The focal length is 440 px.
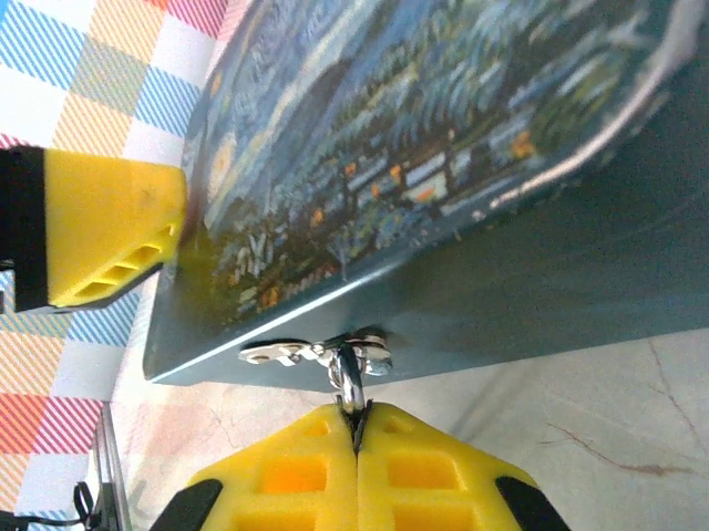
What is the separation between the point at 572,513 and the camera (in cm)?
9.8

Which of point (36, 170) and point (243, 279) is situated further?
point (36, 170)

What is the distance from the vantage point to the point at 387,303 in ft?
0.227

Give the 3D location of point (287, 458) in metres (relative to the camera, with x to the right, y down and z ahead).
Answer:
(-0.010, 0.032, 0.071)

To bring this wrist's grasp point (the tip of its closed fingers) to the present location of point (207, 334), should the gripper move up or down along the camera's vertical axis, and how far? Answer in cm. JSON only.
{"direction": "up", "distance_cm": 1.9}

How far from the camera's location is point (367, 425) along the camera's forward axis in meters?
0.080

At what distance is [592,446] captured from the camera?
9.8 cm

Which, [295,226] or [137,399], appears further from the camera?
[137,399]

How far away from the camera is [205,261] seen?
0.120 m

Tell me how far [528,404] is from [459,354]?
0.024m

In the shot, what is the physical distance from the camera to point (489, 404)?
0.123 m

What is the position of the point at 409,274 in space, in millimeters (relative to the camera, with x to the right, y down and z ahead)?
(8, 1, 58)

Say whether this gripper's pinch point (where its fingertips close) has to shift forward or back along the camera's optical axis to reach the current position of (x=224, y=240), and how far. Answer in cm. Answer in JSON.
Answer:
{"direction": "forward", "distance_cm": 1.8}

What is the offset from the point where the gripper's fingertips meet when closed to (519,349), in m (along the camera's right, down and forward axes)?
(0.039, -0.015, 0.011)

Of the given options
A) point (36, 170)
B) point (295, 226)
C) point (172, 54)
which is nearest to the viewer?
point (295, 226)

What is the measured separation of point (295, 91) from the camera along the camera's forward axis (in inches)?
3.73

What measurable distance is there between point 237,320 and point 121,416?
0.544 m

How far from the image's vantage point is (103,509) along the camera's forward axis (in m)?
0.446

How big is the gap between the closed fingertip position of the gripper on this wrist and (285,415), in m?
0.130

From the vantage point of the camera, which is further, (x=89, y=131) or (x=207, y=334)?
(x=89, y=131)

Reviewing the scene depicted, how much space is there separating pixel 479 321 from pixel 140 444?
44.5 cm

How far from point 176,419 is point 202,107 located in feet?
0.888

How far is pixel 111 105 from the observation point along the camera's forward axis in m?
0.641

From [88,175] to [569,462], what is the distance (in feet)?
0.562

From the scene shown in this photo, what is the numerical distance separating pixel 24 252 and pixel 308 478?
0.465ft

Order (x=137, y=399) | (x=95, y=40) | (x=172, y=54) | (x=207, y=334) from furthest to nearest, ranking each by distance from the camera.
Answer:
(x=172, y=54)
(x=95, y=40)
(x=137, y=399)
(x=207, y=334)

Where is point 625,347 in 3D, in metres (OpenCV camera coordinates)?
(0.063, 0.018, 0.098)
